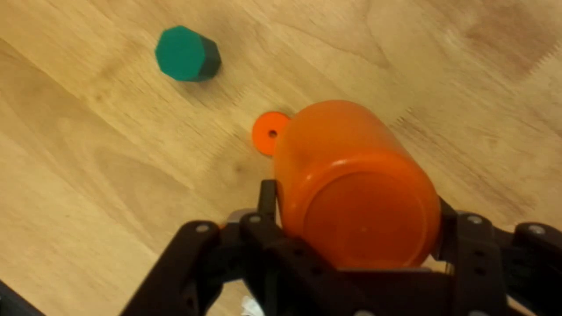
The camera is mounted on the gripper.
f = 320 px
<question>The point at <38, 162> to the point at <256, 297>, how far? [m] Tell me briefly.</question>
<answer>Straight-line distance, the point at <38, 162> to the point at <256, 297>: 0.301 m.</answer>
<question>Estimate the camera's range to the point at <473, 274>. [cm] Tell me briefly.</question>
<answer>Measured from the camera, the point at <473, 274> is 8.5 cm away.</answer>
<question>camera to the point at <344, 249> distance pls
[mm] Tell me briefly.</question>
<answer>Seen from the camera, the point at <344, 249> lies at a depth of 126 mm.</answer>
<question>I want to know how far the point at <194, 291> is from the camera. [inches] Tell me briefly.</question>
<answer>Looking through the camera, the point at <194, 291> is about 3.6 in away.</answer>
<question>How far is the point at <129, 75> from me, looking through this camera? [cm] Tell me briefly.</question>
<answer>Relative to the camera, the point at <129, 75> sits at a depth of 28.2 cm.</answer>
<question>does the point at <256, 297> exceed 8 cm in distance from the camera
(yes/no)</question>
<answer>yes</answer>
